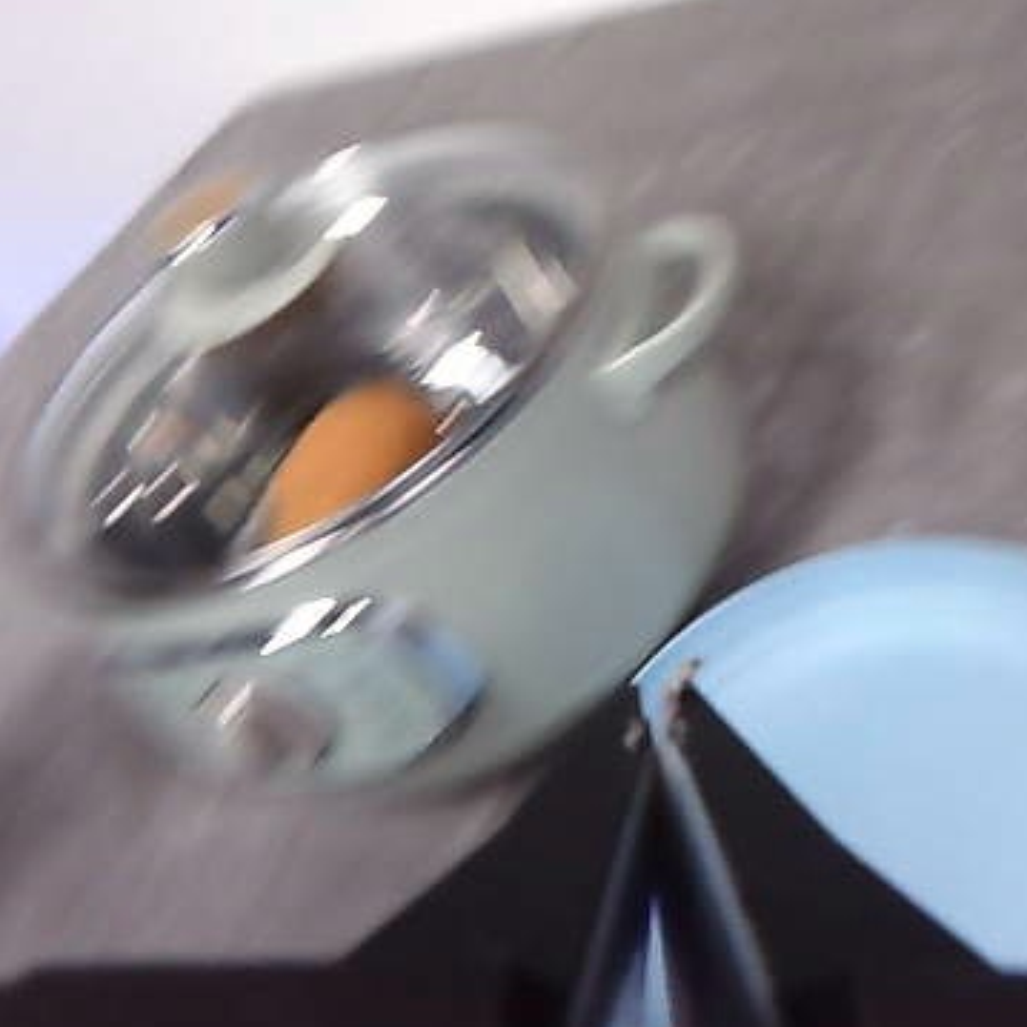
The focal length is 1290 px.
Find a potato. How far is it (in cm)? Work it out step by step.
Pixel: (353, 459)
Endpoints: (264, 513), (422, 395)
Apparent size = √((422 − 264)² + (513 − 395)²) = 197 px
Physical size ≈ 7.0 cm
Depth = focal length × physical size ÷ apparent size = 1290 × 7.0 ÷ 197 = 45.8 cm
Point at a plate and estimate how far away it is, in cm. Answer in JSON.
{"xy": [982, 773], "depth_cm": 37.9}
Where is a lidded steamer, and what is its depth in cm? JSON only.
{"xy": [436, 559], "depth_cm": 37.7}
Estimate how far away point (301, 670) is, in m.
0.382
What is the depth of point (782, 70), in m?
0.733
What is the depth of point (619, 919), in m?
0.098
